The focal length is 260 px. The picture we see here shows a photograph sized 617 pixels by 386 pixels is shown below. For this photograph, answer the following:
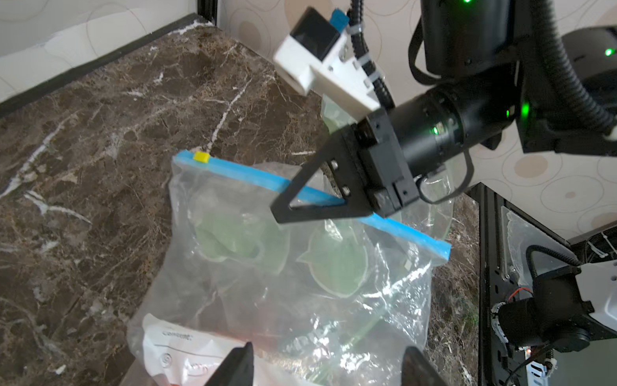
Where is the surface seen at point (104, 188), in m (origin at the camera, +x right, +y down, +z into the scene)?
(-0.246, -0.004, 0.338)

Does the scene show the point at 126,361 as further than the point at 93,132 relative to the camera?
No

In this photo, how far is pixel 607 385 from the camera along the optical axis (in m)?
0.426

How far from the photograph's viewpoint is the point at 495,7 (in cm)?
15.2

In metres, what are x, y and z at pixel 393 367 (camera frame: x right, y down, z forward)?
(0.113, 0.216, 0.331)

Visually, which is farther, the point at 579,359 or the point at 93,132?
the point at 579,359

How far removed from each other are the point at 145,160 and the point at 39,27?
0.720 feet

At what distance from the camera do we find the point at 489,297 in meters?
0.435

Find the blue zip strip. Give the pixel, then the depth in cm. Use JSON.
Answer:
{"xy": [236, 171], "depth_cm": 24.5}

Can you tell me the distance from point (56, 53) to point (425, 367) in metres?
0.574

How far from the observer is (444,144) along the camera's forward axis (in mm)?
193

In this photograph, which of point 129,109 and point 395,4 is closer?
point 129,109

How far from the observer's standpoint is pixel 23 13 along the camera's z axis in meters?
0.369

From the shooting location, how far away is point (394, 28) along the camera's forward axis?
0.506 meters

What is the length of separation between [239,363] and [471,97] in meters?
0.210

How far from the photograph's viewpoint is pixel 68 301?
27.1cm

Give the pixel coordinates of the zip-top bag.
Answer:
(236,292)

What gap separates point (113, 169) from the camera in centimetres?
35.4

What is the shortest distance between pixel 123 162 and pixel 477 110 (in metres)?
0.403
